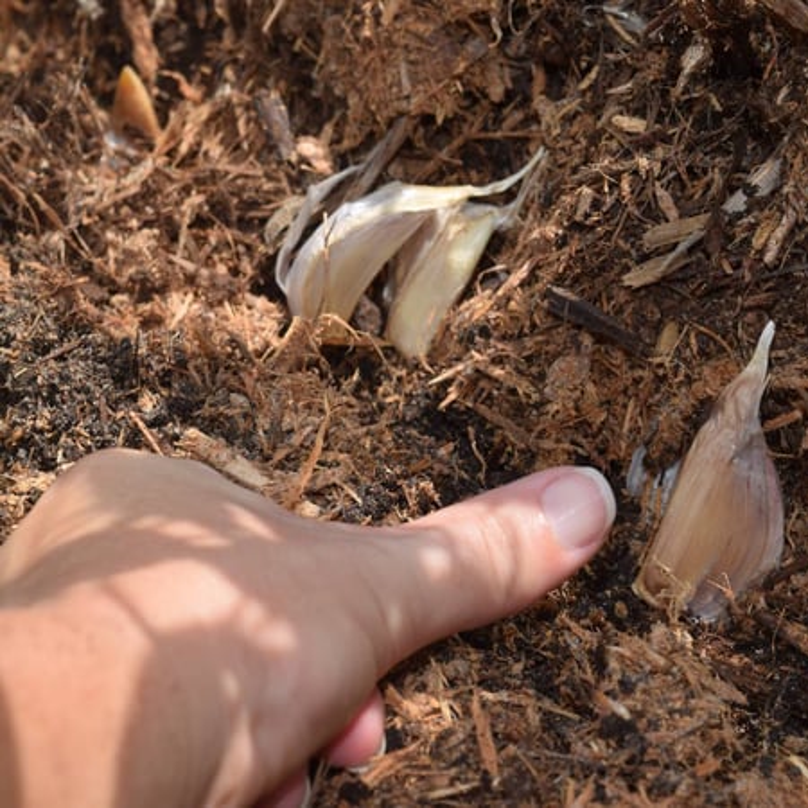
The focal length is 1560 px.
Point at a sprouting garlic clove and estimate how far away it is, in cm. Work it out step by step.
Position in the image: (719, 507)
Edge pixels: (690, 611), (772, 324)
Apparent size = √((772 - 690)² + (611 - 324)²) = 298 px
Physical size ≈ 4.8 cm
Distance = focal length × physical size / apparent size = 1560 × 4.8 / 298 = 25.1 cm
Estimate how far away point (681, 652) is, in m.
0.241
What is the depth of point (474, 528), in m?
0.239
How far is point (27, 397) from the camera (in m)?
0.262
